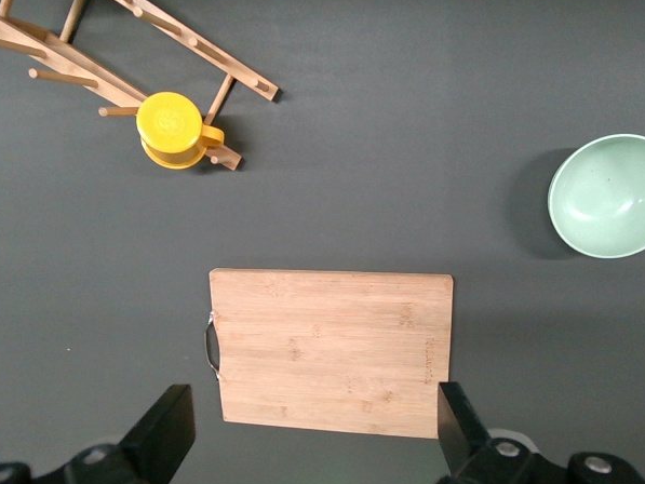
my fingertips and the wooden cutting board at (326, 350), less than 250 millimetres apart? Format: JSON
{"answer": false}
